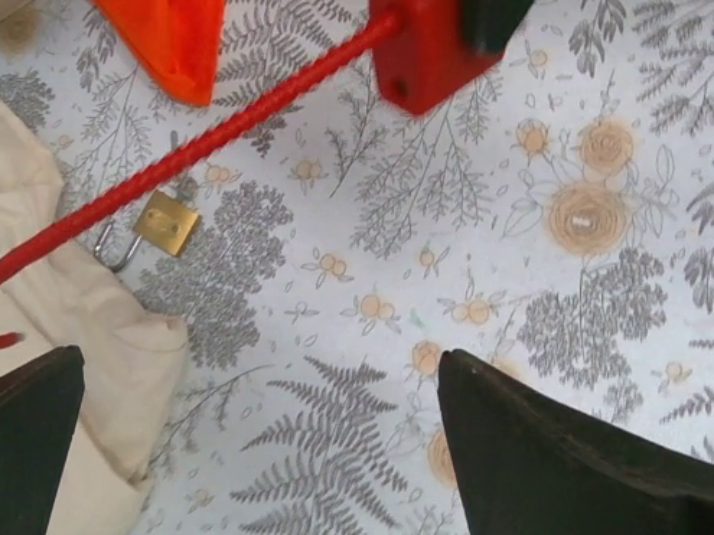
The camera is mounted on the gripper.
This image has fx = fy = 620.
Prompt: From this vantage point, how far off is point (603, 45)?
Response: Roughly 37.4 cm.

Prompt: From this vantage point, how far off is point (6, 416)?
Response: Roughly 9.7 cm.

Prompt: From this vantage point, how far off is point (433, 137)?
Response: Roughly 38.0 cm.

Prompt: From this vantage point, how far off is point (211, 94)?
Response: Roughly 39.8 cm.

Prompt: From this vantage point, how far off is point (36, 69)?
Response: Roughly 42.4 cm.

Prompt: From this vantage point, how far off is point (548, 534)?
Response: Roughly 9.6 cm.

